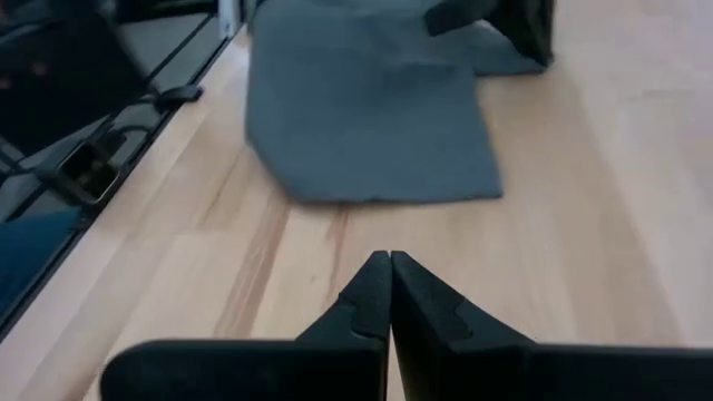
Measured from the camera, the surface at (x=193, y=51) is 20.6 inches away.
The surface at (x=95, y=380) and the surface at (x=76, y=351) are 1.2 inches apart.
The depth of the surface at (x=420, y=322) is 2.9 inches.
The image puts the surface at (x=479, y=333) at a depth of 2.4 inches.
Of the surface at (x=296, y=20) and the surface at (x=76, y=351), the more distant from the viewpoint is the surface at (x=296, y=20).
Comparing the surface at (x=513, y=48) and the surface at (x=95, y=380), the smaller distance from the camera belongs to the surface at (x=95, y=380).
